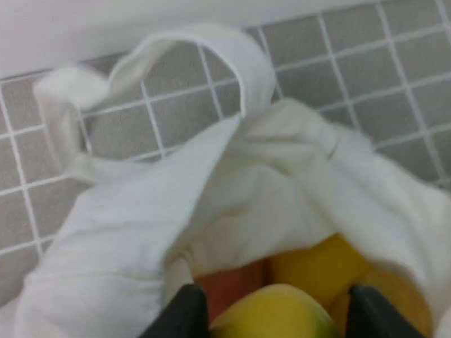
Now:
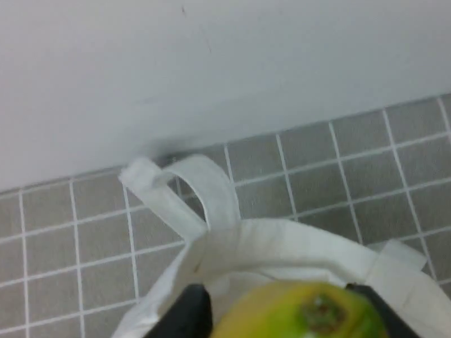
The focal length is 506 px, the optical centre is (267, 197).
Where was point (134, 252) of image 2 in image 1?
[25, 185]
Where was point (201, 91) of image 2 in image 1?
out of view
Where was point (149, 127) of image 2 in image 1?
[36, 20]
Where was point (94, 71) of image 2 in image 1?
out of view
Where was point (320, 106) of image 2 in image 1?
[252, 3]
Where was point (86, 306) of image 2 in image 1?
out of view
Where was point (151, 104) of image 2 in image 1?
out of view
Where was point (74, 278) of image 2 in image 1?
out of view
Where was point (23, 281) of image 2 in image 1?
out of view
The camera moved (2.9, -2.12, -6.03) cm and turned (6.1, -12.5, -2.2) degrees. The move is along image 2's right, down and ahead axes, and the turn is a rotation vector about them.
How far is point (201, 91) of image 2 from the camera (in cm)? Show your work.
Same point in image 1: out of view, so can't triangulate
Estimated depth ≈ 37.2 cm
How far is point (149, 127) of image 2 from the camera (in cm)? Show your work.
Same point in image 1: (36, 20)
Lens distortion: small
With the camera's turn undone = (36, 20) rotated by (-6.1, 12.5, 2.2) degrees = (169, 83)
Shift in y = 83 − 127 = -44 px
Pixels from centre = 83 − 197 = -114 px
Depth = (focal length × move down − pixels from centre × move ahead) / shift = (506 × (-2.12) − (-114) × (-6.03)) / (-44) = (-1072.72 − 687.42) / (-44) = -1760.14 / (-44) = 40.0 cm
